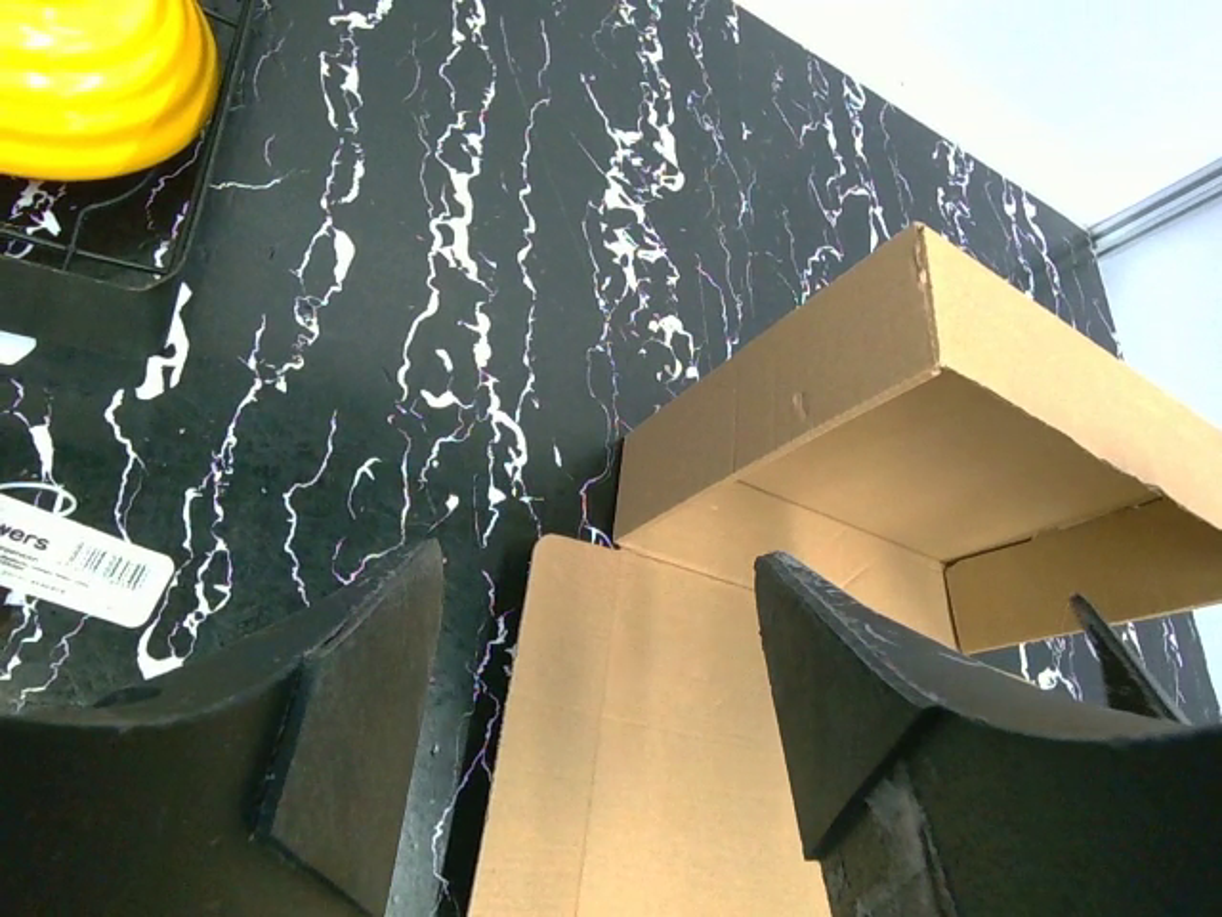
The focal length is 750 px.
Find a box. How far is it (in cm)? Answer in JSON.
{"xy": [923, 438], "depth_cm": 34.7}
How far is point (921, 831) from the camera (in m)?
0.077
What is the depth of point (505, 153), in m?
0.400
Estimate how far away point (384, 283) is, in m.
0.339
